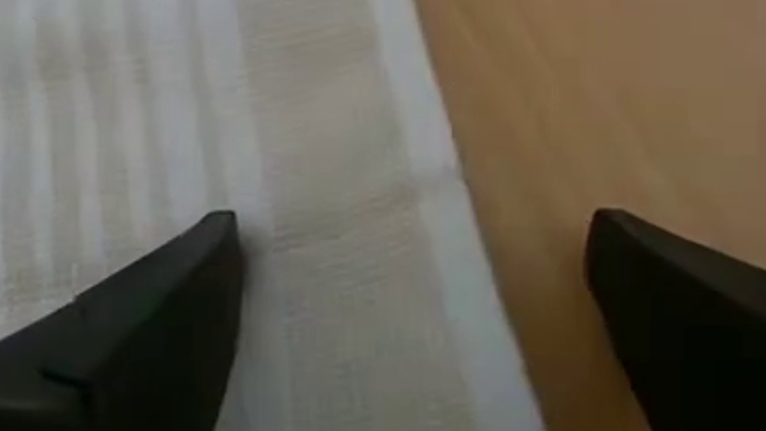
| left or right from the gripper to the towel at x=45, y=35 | left |
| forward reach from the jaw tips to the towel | 0.029 meters |
